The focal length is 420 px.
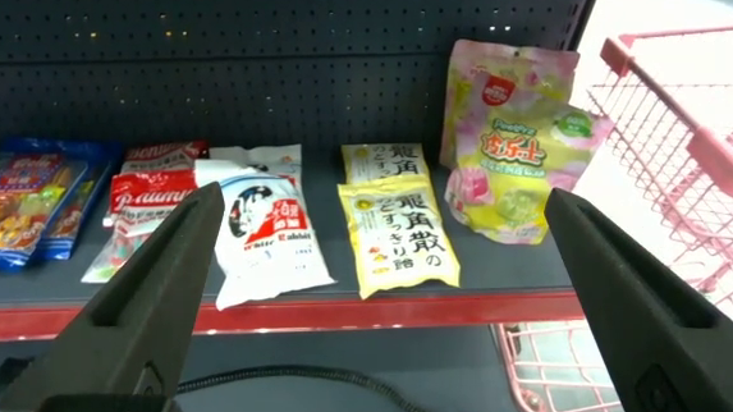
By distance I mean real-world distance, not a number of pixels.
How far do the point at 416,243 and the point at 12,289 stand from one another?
0.487m

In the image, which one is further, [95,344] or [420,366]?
[420,366]

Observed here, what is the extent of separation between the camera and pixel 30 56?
556 mm

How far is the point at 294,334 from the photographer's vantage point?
0.863 m

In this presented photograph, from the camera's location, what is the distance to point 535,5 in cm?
56.1

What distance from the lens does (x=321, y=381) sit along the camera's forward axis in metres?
0.803

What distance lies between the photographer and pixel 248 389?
78.8 cm

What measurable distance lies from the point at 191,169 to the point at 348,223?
9.35 inches

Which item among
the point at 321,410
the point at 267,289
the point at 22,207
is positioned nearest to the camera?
the point at 267,289

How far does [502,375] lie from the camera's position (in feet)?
2.710

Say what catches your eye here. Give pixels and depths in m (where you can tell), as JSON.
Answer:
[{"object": "yellow bag", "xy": [394, 237], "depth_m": 0.537}, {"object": "pink-green bag", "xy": [509, 147], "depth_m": 0.506}, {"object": "cart", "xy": [702, 122]}, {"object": "white bag", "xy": [261, 224], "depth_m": 0.507}]

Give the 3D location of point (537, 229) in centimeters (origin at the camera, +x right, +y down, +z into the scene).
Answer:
(22.4, 3.2, 55.3)

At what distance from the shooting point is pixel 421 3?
0.549 metres

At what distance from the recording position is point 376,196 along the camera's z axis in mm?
592

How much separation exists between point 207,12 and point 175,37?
0.193 feet

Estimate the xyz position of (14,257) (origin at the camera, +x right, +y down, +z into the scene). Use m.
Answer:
(-0.418, 0.062, 0.485)

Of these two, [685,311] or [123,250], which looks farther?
[123,250]

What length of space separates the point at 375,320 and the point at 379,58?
1.170 feet
